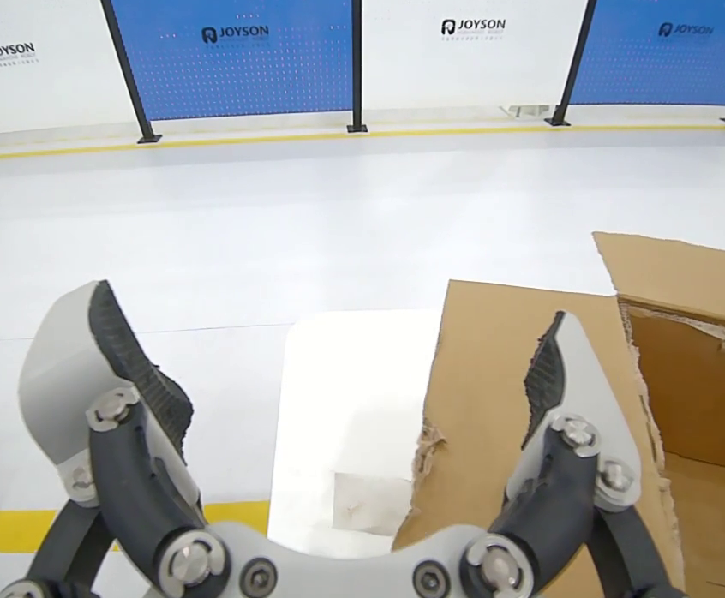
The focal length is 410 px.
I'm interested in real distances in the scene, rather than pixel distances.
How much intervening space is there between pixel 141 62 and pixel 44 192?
1.010 metres

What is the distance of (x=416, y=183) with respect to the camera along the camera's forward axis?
219.1 centimetres

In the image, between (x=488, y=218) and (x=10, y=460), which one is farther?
(x=488, y=218)

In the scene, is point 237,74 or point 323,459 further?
point 237,74

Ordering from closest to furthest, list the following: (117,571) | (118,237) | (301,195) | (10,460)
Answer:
(117,571), (10,460), (118,237), (301,195)

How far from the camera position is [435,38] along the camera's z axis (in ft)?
8.276

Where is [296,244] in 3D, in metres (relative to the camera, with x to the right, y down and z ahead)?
(-0.279, -0.232, 1.741)

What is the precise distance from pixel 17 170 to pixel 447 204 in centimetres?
252.8

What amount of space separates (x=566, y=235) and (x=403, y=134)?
4.425 ft

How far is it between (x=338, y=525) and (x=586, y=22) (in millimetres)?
3286

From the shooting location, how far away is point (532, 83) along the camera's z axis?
9.106 feet

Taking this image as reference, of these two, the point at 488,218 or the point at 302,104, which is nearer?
the point at 488,218

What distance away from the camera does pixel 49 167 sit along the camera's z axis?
7.588 feet

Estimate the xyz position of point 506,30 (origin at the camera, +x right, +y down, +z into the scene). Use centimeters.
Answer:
(90.2, -168.5, 253.9)

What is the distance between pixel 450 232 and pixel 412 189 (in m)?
0.418

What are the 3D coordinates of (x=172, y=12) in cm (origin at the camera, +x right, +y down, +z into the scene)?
(-110.5, -167.5, 225.0)

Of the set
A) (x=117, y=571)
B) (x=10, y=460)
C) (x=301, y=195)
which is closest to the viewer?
(x=117, y=571)

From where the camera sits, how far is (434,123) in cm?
290.7

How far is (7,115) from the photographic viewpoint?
2.449 metres

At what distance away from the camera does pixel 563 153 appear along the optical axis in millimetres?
2566

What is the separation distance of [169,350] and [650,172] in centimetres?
271.8

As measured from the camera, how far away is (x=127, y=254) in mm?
1673

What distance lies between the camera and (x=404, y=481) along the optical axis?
359 mm
